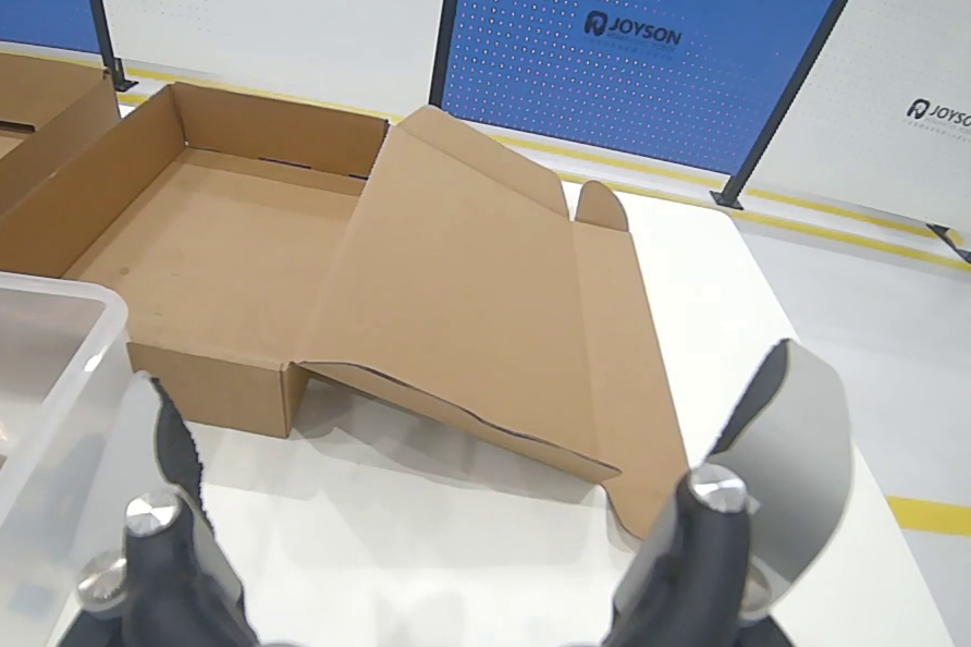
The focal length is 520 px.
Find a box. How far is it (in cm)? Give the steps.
Pixel: (444, 285)
Edges: (31, 192), (659, 353)
Size in the image = sqrt((659 - 31)**2 + (353 - 192)**2) = 648 px
True size ~ 47.8 cm
Distance from the camera = focal length * true size / size in the image = 520 * 47.8 / 648 = 38.4 cm
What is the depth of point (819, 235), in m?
2.325
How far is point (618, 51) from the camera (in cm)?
213.3
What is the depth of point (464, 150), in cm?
50.7
